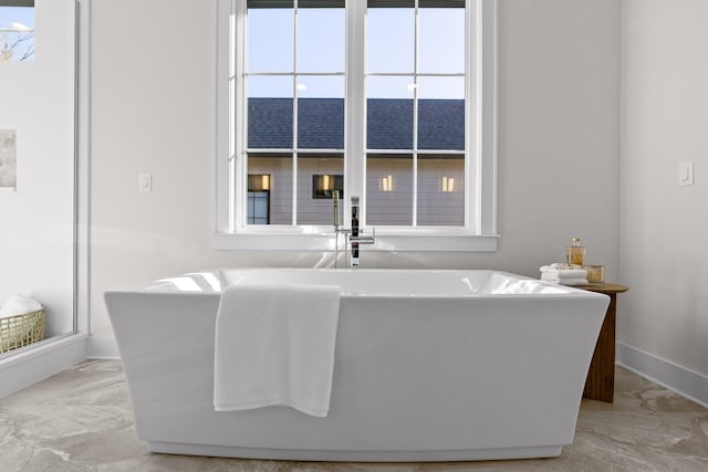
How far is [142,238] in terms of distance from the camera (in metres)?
2.70

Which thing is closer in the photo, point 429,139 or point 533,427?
point 533,427

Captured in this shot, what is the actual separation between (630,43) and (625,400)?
193 cm

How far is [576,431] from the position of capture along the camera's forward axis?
1.78 meters

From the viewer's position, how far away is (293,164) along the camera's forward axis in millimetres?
2875

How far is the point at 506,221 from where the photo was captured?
106 inches

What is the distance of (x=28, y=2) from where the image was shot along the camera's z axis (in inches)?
92.4

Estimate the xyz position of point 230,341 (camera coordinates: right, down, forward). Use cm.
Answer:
(-38, 32, 142)

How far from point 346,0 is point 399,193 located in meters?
1.21

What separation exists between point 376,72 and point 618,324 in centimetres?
208

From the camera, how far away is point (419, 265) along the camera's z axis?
2.70m

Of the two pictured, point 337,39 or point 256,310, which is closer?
point 256,310

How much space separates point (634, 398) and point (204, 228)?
238 cm

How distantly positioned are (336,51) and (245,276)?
1.48 meters

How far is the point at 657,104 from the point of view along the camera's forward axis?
239 centimetres

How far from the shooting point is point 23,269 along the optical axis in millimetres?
2275

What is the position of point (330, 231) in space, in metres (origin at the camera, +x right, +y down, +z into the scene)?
(-0.14, -0.03, 2.78)

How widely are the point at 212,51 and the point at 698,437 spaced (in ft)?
9.71

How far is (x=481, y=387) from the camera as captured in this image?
146 cm

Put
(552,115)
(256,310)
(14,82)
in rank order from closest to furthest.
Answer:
(256,310), (14,82), (552,115)

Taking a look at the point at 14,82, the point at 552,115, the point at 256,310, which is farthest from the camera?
the point at 552,115

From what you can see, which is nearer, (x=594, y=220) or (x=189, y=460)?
(x=189, y=460)

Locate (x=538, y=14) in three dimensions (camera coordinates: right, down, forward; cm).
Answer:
(107, -128, 268)
